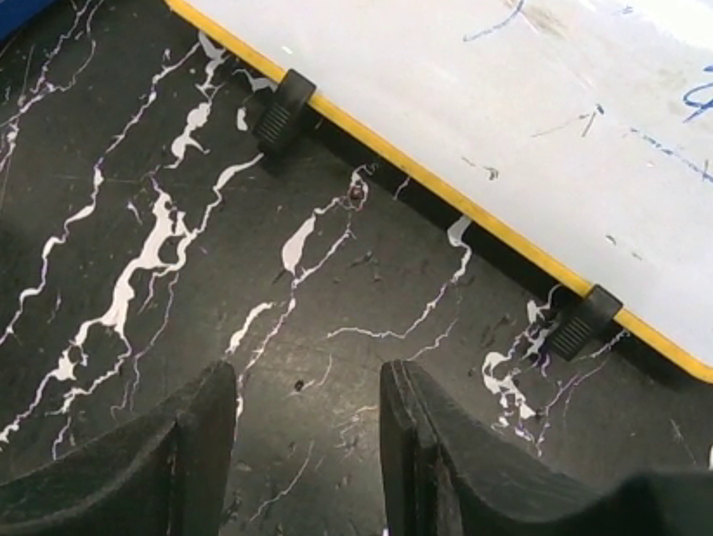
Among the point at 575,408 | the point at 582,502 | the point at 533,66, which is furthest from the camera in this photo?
the point at 575,408

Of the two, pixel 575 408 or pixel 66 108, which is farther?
pixel 66 108

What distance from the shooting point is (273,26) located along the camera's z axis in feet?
0.921

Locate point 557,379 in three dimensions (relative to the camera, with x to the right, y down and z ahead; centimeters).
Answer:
(8.5, 4.7, 28.9)

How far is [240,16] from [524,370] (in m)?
0.189

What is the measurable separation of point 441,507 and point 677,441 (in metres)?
0.252

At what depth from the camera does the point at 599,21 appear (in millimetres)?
252

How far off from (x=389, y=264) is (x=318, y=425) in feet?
0.247

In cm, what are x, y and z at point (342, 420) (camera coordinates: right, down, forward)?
(-0.6, 6.3, 27.9)

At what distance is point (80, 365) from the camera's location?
277 millimetres

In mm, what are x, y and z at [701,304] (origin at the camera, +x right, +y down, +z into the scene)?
(133, 14, 263)

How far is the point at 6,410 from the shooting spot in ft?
0.888

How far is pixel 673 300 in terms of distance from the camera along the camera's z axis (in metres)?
0.265

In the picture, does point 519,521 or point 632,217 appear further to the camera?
point 632,217

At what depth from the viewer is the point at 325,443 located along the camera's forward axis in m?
0.276

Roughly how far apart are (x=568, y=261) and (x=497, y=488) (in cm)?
20.9

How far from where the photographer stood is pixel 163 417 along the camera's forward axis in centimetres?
10.4

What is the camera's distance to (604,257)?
26.8 centimetres

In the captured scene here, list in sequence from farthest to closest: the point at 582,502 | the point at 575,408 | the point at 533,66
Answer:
the point at 575,408 → the point at 533,66 → the point at 582,502

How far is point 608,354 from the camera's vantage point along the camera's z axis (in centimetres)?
29.3

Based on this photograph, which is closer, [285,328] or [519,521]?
[519,521]

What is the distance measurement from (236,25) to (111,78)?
69mm

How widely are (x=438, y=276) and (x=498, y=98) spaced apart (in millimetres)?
78
